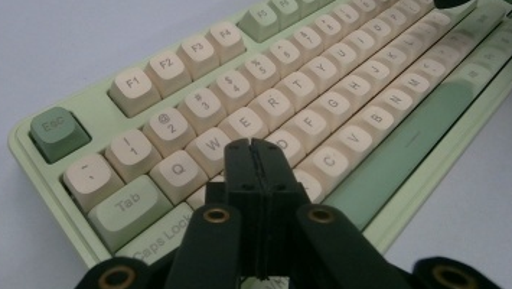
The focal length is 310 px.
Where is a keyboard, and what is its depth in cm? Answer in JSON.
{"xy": [365, 78], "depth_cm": 16.6}
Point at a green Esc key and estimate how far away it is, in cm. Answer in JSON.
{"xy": [58, 133], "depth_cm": 12.5}
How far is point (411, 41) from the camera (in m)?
0.185
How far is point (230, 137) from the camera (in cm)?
13.8
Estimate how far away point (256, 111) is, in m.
0.148
